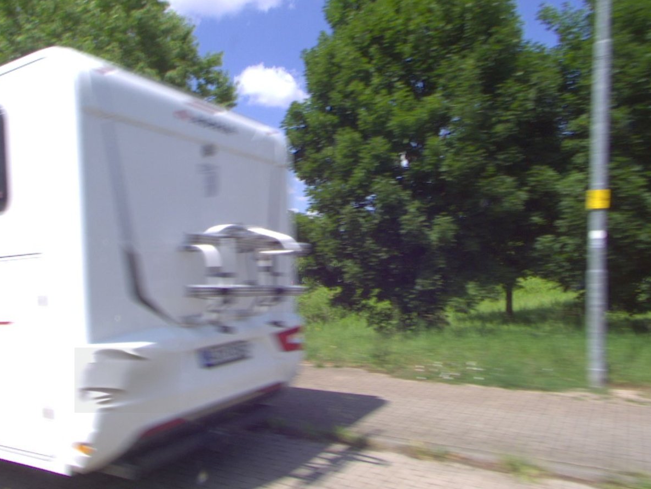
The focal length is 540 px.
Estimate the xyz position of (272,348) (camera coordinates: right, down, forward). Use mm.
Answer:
(-428, 806, 4240)

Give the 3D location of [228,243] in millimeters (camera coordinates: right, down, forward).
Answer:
(-605, -8, 3293)

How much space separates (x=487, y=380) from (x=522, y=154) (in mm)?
7464

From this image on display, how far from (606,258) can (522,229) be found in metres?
2.37

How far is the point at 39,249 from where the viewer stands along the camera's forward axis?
295 centimetres

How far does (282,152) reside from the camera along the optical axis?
15.5 ft

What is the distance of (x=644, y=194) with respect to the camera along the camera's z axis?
1055 centimetres

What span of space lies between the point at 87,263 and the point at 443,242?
9.79m

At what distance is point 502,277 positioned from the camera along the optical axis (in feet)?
40.5

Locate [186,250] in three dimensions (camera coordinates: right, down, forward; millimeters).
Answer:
(-943, 39, 3584)

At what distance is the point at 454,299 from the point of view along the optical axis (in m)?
11.8

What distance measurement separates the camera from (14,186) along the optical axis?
3082mm

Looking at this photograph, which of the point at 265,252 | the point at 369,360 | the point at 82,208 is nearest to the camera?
the point at 82,208

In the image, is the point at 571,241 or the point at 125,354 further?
the point at 571,241

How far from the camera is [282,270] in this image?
4543mm

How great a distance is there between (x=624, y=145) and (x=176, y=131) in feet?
33.1

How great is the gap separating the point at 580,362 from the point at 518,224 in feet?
19.7

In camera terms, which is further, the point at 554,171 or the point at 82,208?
the point at 554,171

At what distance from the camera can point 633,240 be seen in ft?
34.7

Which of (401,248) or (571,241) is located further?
(401,248)

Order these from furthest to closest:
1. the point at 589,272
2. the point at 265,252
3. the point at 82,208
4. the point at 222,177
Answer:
the point at 589,272 > the point at 222,177 > the point at 265,252 > the point at 82,208

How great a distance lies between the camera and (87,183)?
292 cm

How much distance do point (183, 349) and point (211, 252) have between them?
62 centimetres
